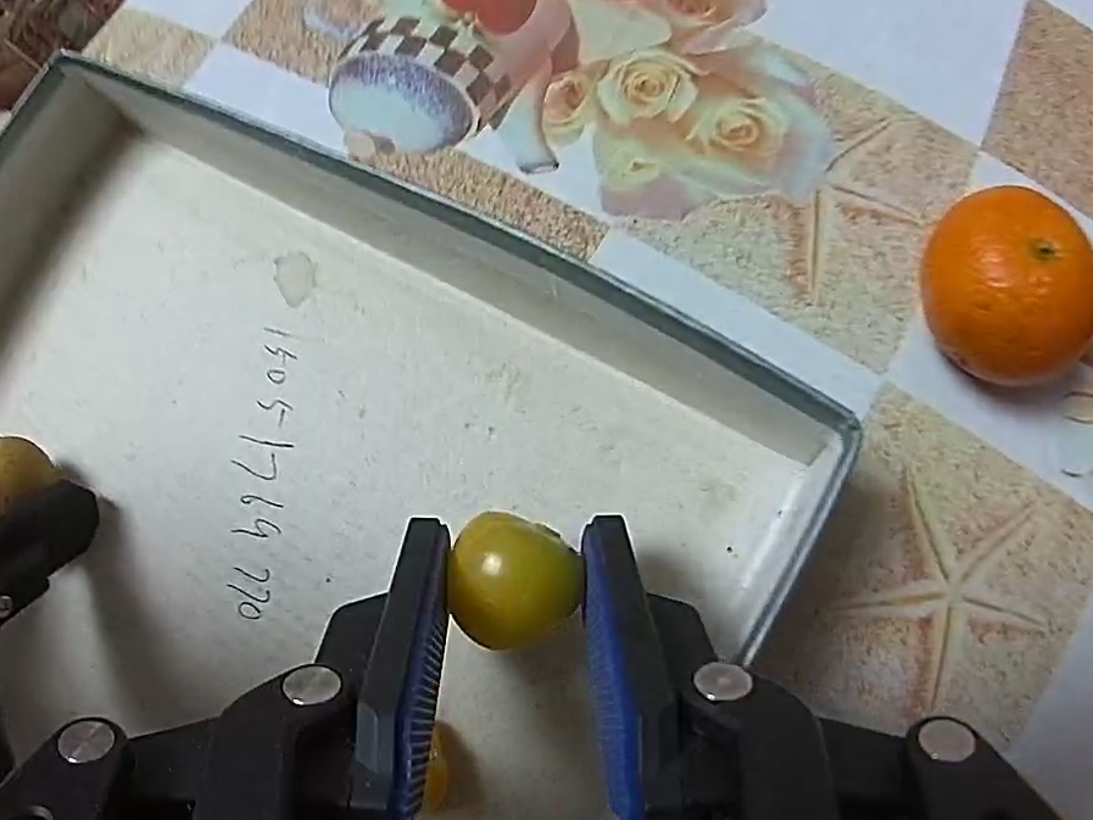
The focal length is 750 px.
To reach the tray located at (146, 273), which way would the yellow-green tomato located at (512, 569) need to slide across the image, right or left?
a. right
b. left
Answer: b.
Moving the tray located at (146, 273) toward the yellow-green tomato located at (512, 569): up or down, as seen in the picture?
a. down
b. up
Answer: a.
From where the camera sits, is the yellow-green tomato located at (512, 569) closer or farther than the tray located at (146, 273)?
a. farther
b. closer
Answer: b.
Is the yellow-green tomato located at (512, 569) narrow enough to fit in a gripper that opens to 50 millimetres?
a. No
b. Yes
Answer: b.
